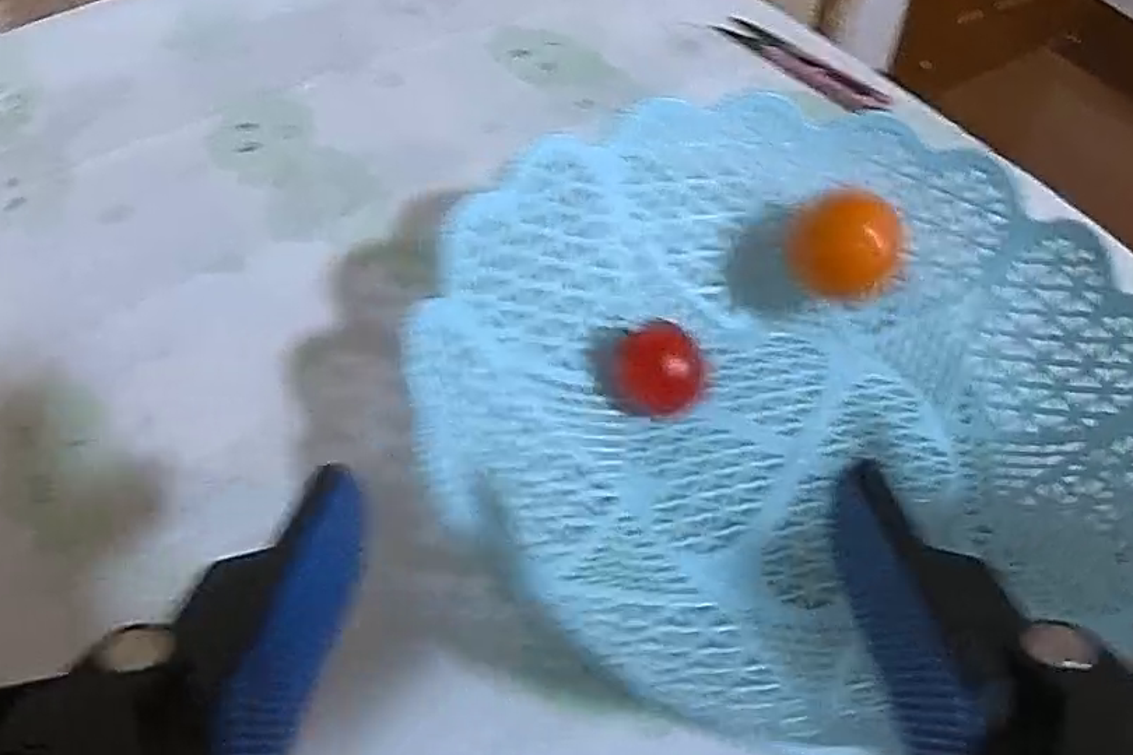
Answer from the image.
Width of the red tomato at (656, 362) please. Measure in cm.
Somewhere near 2.6 centimetres.
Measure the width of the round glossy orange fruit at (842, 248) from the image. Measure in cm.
Approximately 3.7 centimetres.
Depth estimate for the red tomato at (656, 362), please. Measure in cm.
Approximately 24.0 centimetres.
